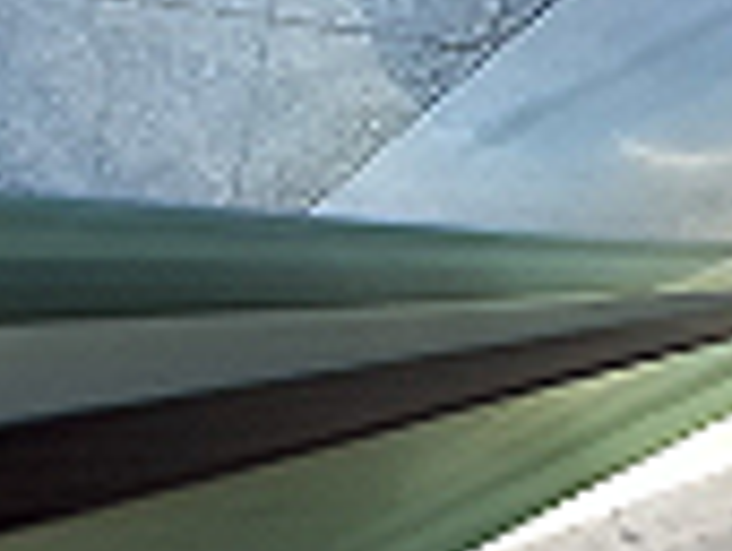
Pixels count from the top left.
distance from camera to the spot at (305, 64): 45 in
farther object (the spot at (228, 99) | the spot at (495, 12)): the spot at (228, 99)
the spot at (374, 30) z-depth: 42 in
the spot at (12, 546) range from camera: 6 in
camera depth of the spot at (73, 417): 6 in
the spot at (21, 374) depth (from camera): 6 in
